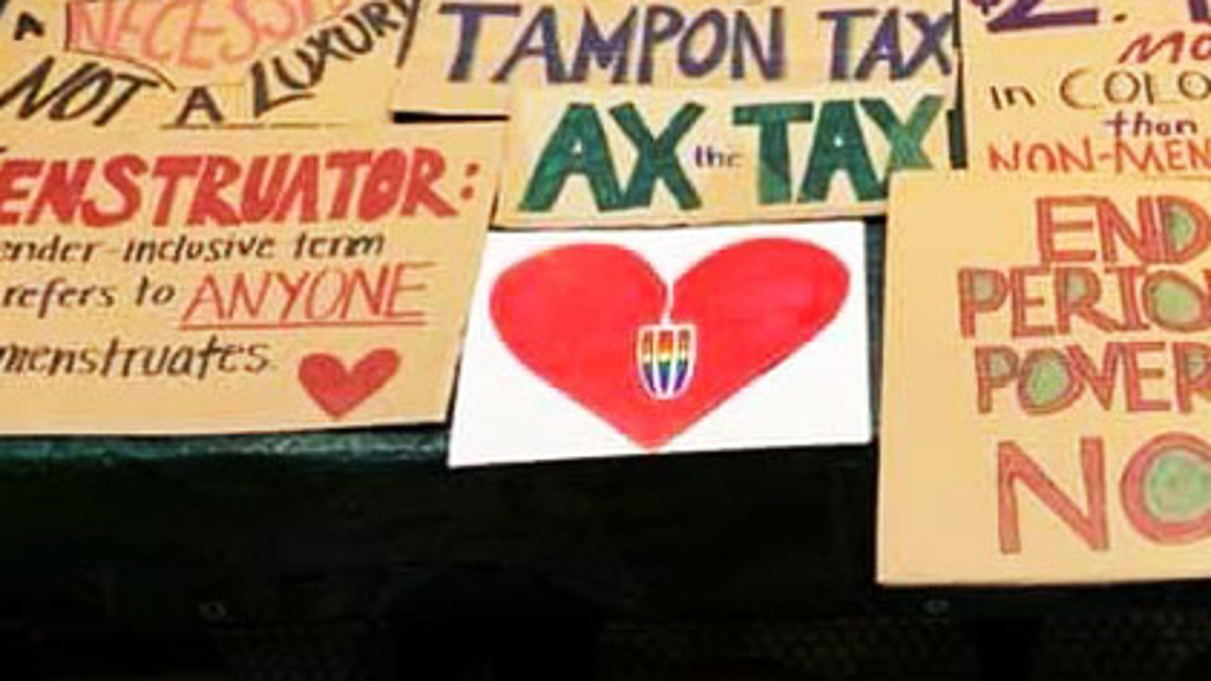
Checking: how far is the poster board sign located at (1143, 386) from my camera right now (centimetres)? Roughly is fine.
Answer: Depth: 291 cm.
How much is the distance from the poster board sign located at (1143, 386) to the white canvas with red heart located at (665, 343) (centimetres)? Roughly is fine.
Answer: roughly 46 cm
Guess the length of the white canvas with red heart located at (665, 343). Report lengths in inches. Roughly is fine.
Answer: It measures roughly 15 in.
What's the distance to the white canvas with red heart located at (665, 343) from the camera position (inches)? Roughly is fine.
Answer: 117 in, roughly.
